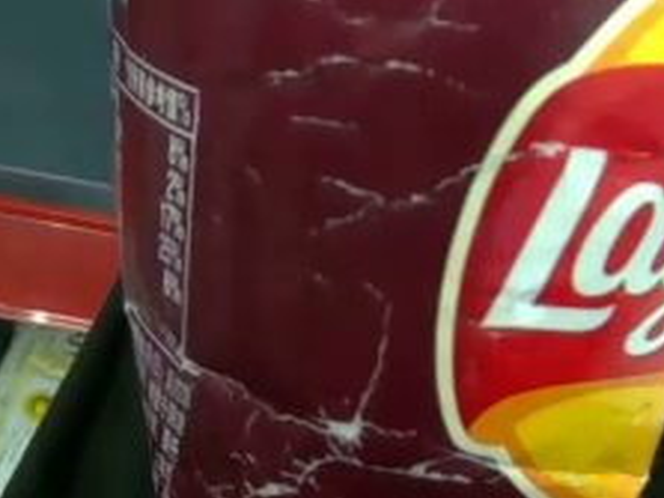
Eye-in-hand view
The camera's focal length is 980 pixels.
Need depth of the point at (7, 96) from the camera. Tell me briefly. Roughly 32.3 centimetres from the viewpoint.
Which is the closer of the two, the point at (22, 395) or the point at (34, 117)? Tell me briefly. The point at (34, 117), it seems.
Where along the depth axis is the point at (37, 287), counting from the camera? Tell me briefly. 30.1 centimetres, roughly.
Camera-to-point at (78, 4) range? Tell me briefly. Close to 36.7 centimetres.
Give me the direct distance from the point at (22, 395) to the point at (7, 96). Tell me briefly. I get 41.1 centimetres.
